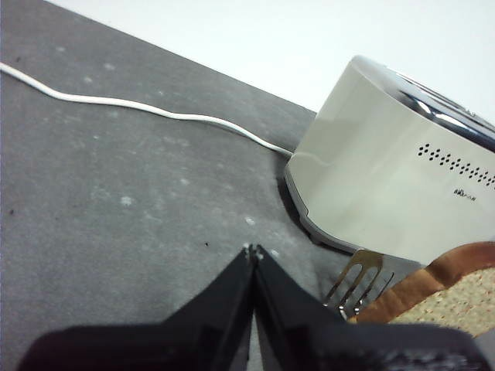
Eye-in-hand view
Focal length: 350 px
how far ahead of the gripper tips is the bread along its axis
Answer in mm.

74 millimetres.

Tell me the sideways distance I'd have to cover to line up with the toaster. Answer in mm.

Right: 126 millimetres.

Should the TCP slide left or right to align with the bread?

Right.

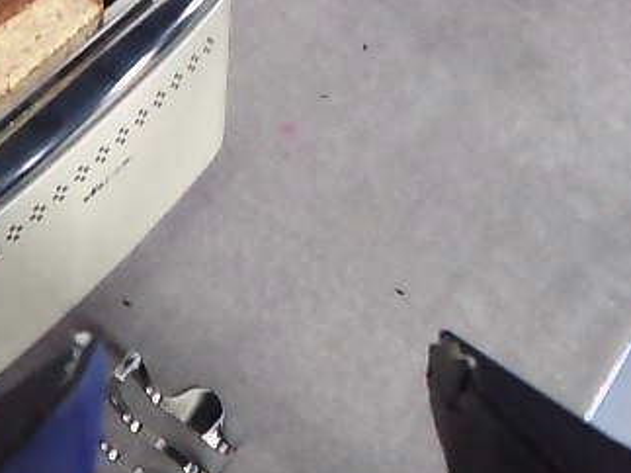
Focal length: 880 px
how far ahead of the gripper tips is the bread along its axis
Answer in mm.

249 millimetres.

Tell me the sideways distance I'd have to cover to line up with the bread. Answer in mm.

Left: 96 millimetres.

